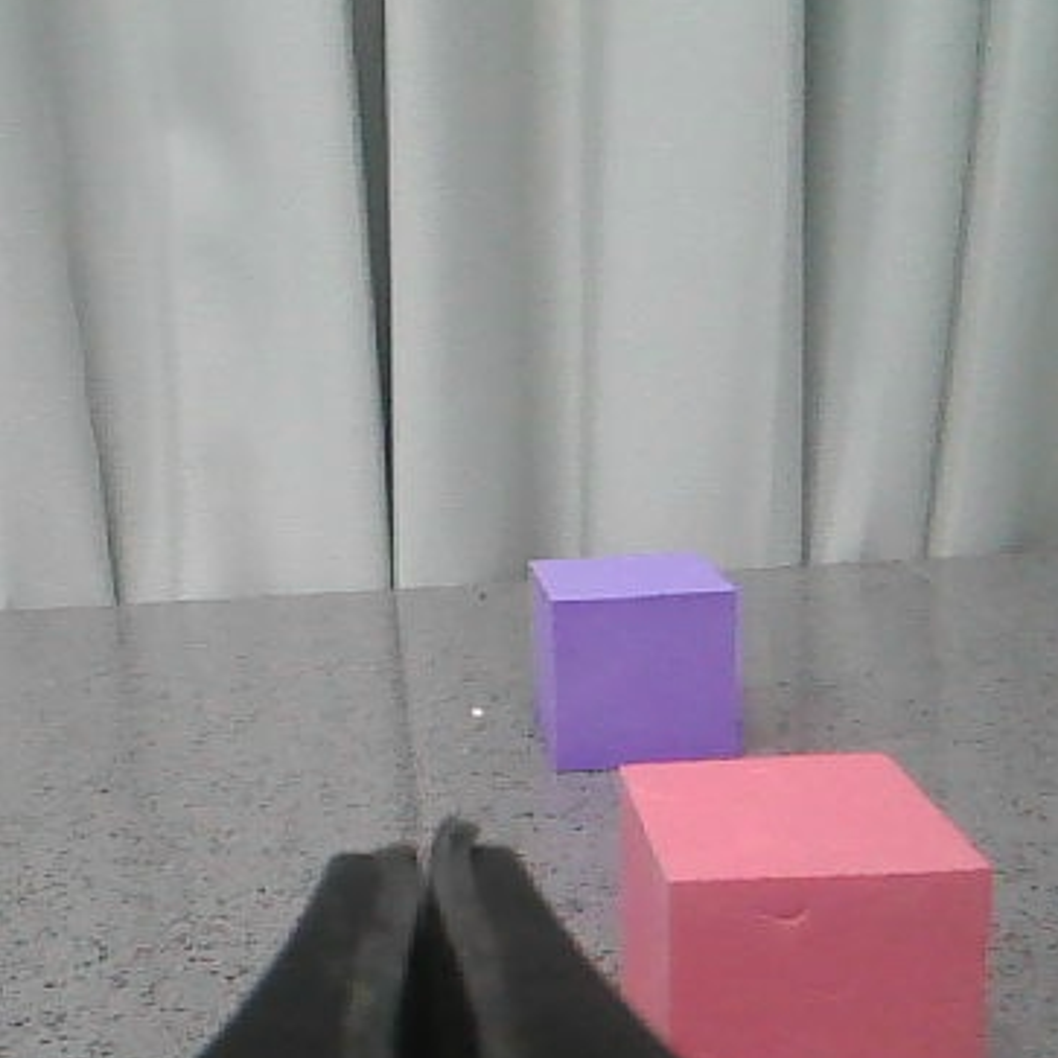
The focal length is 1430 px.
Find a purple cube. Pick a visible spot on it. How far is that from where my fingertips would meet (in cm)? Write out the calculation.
Where the fingertips would meet: at (413, 1026), depth: about 11.6 cm
Purple cube: at (633, 631), depth: about 46.5 cm
Ahead = object depth - fingertip depth = 46.5 - 11.6 = 34.9 cm
Right of the fingertips: about 7.0 cm
Down from the fingertips: about -2.9 cm
Distance = sqrt(ahead^2 + right^2 + down^2) = sqrt(34.9^2 + 7.0^2 + (-2.9)^2) = 35.7 cm
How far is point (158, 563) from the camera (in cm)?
73.3
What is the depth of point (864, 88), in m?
0.685
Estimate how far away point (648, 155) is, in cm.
68.2
